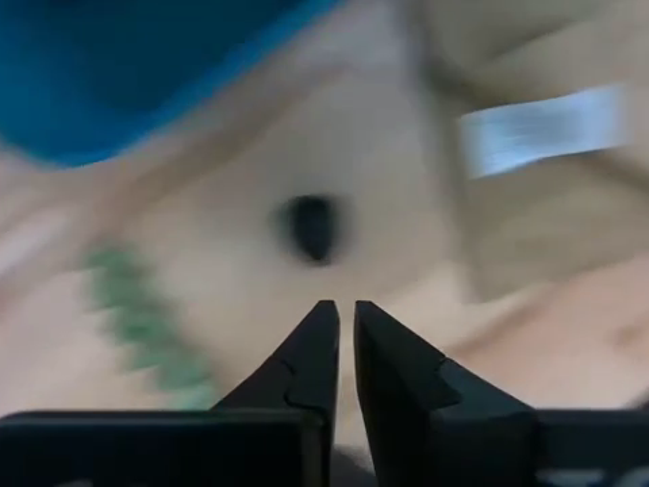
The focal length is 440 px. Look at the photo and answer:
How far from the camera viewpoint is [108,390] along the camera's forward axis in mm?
172

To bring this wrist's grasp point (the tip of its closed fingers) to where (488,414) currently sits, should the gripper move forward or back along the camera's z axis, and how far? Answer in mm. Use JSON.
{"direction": "back", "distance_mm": 53}

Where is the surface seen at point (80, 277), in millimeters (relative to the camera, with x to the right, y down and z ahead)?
(-89, 13, 157)

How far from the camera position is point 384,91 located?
159mm

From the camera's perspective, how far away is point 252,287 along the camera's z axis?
17.1 centimetres

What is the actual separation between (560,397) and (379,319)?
0.567 feet

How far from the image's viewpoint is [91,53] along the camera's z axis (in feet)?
0.446

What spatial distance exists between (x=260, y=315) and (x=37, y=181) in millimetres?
92

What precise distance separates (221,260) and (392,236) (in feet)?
0.223

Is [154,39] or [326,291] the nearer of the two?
[154,39]

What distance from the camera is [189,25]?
13.8 centimetres

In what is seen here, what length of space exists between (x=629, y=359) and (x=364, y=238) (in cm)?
15.4

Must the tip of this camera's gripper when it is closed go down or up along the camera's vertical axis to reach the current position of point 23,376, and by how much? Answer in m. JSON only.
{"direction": "down", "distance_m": 0.031}

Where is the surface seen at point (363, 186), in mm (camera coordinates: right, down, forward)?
(15, -22, 168)

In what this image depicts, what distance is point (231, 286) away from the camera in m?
0.169

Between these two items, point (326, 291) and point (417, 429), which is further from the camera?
point (326, 291)

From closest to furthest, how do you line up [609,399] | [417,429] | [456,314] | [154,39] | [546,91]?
1. [417,429]
2. [154,39]
3. [546,91]
4. [456,314]
5. [609,399]

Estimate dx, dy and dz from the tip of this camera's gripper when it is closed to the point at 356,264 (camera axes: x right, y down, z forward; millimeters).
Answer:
(6, -12, 67)

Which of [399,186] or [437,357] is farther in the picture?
[399,186]

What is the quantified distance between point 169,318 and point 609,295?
19.5 centimetres

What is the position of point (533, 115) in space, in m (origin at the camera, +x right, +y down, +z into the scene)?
(0.078, -0.048, 0.165)

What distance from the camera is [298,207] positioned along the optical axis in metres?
0.165

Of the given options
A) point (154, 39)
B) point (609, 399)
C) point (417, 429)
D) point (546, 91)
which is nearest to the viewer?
point (417, 429)

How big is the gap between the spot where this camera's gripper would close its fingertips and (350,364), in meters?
0.086

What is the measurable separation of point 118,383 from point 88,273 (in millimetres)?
47

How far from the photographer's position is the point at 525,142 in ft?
0.557

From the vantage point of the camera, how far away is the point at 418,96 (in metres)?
0.162
